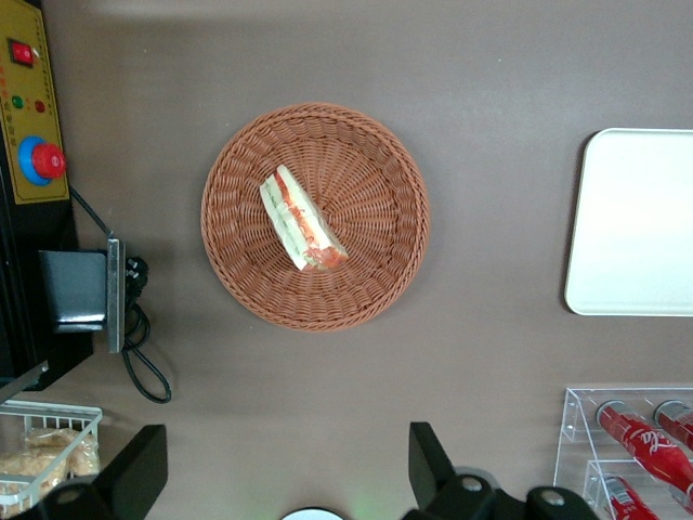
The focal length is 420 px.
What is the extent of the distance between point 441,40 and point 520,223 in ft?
0.887

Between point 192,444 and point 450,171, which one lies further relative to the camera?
point 192,444

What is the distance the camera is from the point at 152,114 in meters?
0.562

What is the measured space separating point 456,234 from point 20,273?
21.63 inches

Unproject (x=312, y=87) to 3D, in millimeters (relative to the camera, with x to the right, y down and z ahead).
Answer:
(-49, -237, 557)

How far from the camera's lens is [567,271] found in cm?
61.1

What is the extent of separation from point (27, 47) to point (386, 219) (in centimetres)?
47.9

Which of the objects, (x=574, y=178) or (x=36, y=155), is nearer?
(x=36, y=155)

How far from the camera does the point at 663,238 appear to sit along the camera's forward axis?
0.602 meters

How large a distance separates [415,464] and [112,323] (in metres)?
0.514

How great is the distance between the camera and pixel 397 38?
545mm

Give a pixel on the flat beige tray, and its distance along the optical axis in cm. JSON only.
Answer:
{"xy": [640, 222], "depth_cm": 59.7}

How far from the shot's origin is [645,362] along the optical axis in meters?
0.647

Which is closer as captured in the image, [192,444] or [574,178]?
[574,178]

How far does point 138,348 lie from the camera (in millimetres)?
635

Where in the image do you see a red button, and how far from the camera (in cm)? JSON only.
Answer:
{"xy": [50, 161], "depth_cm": 50.4}

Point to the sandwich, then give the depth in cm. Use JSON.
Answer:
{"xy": [301, 220], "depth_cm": 49.4}

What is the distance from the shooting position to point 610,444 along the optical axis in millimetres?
676

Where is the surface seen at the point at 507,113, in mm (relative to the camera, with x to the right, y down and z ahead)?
(214, -206, 566)

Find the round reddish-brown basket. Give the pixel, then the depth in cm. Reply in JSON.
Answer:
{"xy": [238, 272], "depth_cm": 57.1}

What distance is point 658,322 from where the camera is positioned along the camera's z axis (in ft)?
2.076
